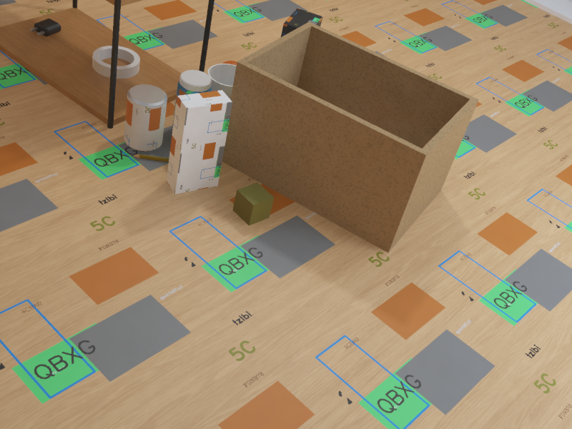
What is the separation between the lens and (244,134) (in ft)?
4.637

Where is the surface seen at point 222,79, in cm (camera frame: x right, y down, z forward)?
(-13.7, -29.0, 160.6)

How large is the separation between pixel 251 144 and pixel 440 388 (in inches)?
22.36

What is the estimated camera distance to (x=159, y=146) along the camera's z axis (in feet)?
4.808

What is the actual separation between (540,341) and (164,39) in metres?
1.105

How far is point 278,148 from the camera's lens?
1.386 metres

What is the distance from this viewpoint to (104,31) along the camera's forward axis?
1.755 meters

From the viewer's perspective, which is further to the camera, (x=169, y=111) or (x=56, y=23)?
(x=56, y=23)

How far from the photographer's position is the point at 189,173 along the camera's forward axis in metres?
1.356

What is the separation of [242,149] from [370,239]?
11.76 inches

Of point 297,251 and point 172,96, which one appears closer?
point 297,251

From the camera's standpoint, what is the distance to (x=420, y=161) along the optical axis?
1239 mm

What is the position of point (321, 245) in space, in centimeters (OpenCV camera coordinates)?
(6.3, 5.6, 134.4)

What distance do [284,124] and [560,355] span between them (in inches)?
24.23

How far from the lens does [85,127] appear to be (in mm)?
1475

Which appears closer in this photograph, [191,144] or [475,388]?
[475,388]

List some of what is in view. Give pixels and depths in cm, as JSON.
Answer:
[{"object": "box", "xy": [198, 141], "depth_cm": 131.7}, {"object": "block", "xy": [253, 204], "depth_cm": 131.8}, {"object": "can", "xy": [145, 117], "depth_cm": 139.9}, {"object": "plug", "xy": [46, 27], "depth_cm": 167.4}]

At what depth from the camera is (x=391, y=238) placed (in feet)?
4.416
